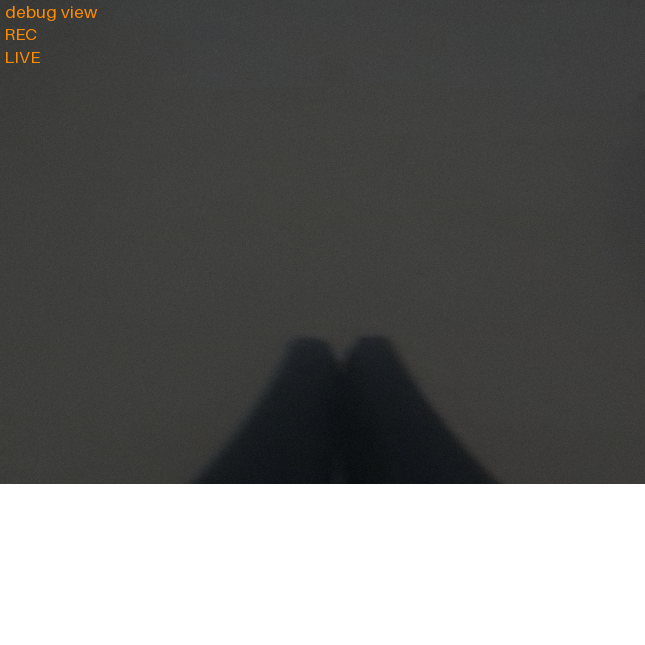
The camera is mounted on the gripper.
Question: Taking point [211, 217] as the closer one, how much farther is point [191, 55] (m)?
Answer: 0.135

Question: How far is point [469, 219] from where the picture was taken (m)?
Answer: 0.467

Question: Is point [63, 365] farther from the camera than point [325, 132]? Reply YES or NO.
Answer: NO

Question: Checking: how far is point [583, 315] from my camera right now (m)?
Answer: 0.414

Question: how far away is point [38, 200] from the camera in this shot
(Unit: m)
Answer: 0.466

